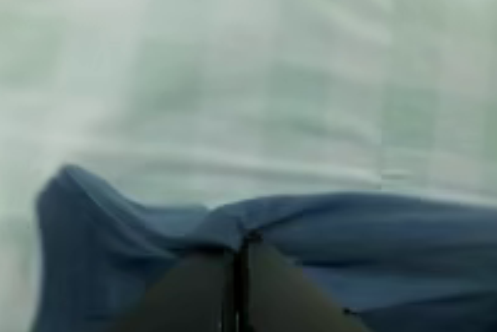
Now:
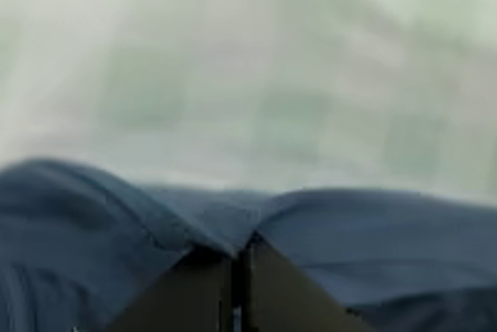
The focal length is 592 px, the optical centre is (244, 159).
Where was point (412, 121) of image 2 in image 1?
[405, 95]
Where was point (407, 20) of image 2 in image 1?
[388, 8]
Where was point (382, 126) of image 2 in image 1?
[379, 100]
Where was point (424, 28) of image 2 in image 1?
[404, 14]
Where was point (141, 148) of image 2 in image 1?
[169, 128]
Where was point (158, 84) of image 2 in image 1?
[179, 72]
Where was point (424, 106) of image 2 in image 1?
[414, 81]
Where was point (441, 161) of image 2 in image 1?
[437, 129]
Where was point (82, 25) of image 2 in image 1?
[112, 25]
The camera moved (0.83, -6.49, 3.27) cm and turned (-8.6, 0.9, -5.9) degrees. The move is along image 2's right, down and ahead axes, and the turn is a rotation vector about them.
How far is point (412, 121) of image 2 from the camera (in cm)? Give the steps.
In image 1: (405, 95)
Lens distortion: small
With the camera's turn undone = (405, 95) rotated by (8.6, -0.9, 5.9) degrees = (410, 21)
Disparity in y = 21 - 121 = -100 px
Pixels from centre = 21 - 159 = -138 px
Depth = (focal length * move down - pixels from centre * move ahead) / disparity = (592 * (-6.49) - (-138) * 3.27) / (-100) = (-3842.08 - (-451.26)) / (-100) = -3390.82 / (-100) = 33.9 cm
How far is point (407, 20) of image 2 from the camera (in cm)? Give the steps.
In image 1: (388, 8)
Lens distortion: small
With the camera's turn undone = (388, 8) rotated by (8.6, -0.9, 5.9) degrees = (405, -74)
Disparity in y = -74 - 20 = -94 px
Pixels from centre = -74 - 159 = -233 px
Depth = (focal length * move down - pixels from centre * move ahead) / disparity = (592 * (-6.49) - (-233) * 3.27) / (-94) = (-3842.08 - (-761.91)) / (-94) = -3080.17 / (-94) = 32.8 cm
